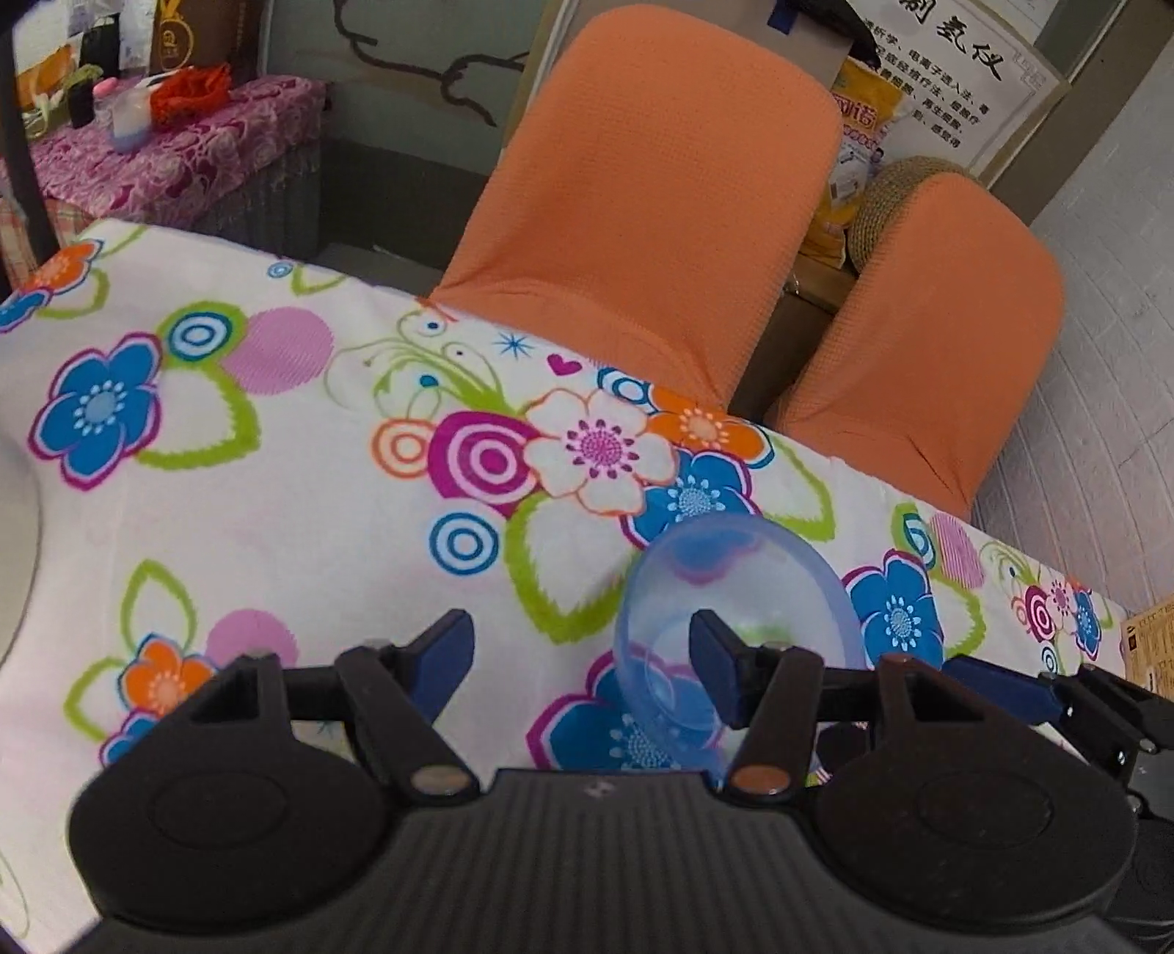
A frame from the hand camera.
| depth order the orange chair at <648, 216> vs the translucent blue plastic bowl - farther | the orange chair |
